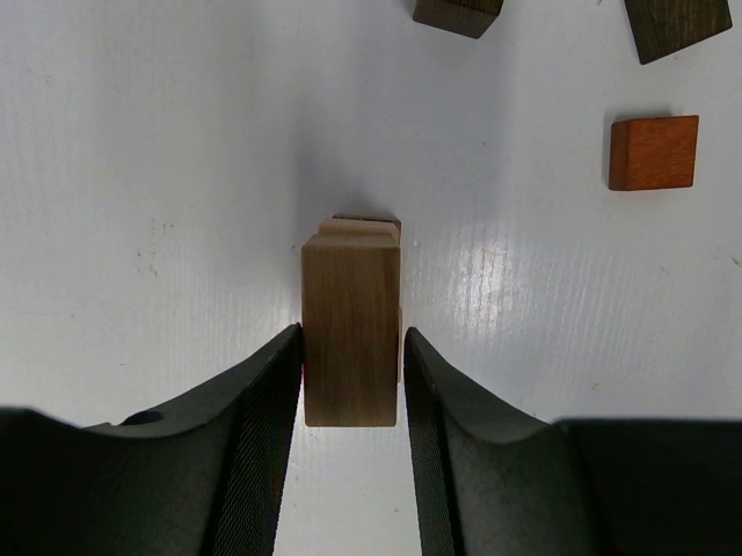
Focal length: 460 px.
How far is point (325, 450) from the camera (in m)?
0.231
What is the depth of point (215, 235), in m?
0.206
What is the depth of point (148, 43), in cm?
18.7
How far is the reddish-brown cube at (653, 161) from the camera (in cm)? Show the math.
True size ≈ 2.9 cm
Edge pixels: (653, 118), (653, 189)
Size in pixels = 189 − 118 = 71 px
Depth = focal length × true size ÷ size in pixels = 460 × 2.9 ÷ 71 = 18.8 cm
